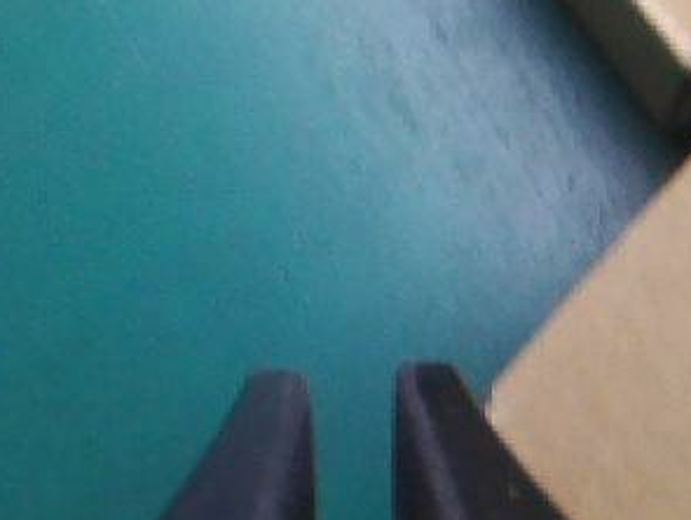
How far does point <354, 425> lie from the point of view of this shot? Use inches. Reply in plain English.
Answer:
Somewhere near 14.4in.
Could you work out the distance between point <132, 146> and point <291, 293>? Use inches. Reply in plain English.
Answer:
It comes to 3.0in.
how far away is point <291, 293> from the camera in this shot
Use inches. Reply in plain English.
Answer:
14.7in or so.
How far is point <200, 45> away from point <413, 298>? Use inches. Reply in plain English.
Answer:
The distance is about 4.5in.
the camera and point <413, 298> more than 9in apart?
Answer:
yes
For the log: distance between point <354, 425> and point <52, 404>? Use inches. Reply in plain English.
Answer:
4.0in
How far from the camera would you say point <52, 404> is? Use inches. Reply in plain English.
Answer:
About 15.2in from the camera.
